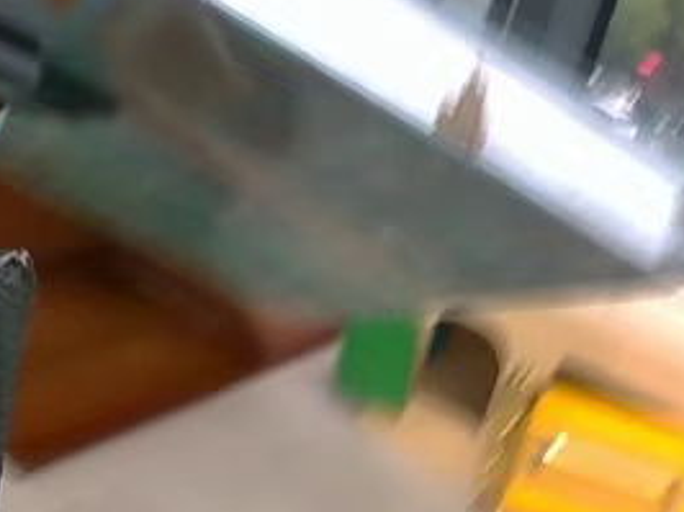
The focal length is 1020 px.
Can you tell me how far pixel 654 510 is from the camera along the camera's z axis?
50.0 centimetres

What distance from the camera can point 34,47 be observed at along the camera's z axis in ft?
1.08

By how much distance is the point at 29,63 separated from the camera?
0.33 metres

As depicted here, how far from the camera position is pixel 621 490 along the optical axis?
0.50 meters
